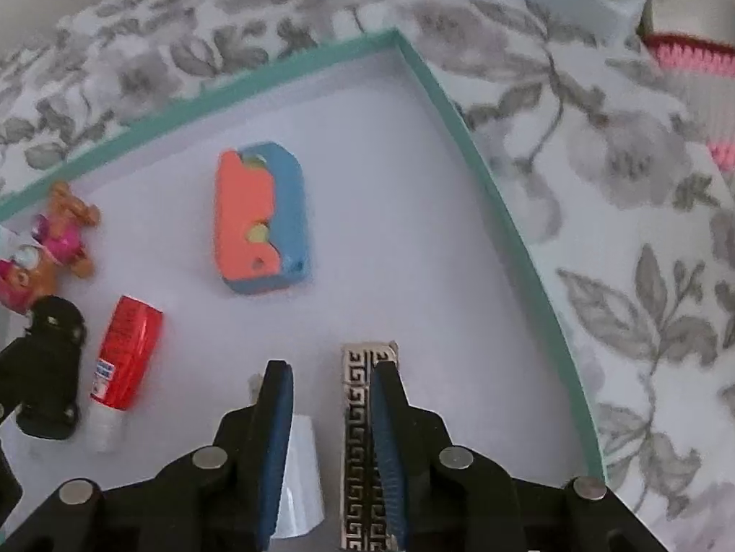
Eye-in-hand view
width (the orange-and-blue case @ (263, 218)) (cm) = 4.2
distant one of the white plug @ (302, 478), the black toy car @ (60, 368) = black toy car
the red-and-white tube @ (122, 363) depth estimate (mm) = 180
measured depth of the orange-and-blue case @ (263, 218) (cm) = 19.0
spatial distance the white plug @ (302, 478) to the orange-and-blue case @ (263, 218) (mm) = 108
